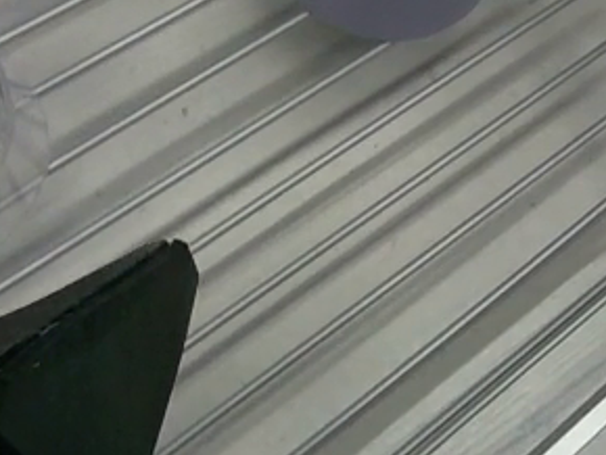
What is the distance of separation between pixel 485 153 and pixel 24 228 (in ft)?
0.585

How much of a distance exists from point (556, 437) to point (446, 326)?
0.100 metres

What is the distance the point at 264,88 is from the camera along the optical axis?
1.090 feet

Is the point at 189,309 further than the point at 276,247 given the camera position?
No

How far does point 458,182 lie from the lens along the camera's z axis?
13.08 inches

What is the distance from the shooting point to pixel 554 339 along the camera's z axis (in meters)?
0.327

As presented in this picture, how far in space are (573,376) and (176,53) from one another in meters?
0.206

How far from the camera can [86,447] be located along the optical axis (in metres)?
0.118

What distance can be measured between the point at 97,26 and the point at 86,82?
2.3 centimetres

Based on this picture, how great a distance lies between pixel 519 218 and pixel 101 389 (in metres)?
0.242

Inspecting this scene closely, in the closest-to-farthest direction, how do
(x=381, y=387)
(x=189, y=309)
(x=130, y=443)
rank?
1. (x=130, y=443)
2. (x=189, y=309)
3. (x=381, y=387)

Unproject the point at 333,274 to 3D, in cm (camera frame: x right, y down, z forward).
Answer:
(1.3, 1.8, 32.3)

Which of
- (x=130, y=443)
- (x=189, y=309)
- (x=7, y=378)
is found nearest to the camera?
(x=7, y=378)

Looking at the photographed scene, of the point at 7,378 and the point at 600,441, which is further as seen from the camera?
the point at 600,441

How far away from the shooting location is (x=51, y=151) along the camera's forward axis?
323 millimetres

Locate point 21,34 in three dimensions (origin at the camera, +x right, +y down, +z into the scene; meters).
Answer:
(-0.105, -0.074, 0.328)

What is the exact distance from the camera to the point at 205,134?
1.075 feet

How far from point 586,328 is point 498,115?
9.7cm

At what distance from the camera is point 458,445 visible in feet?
1.042

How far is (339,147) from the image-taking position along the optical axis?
12.99 inches

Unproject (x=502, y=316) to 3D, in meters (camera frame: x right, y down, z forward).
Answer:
(0.081, 0.036, 0.326)

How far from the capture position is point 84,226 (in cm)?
31.9
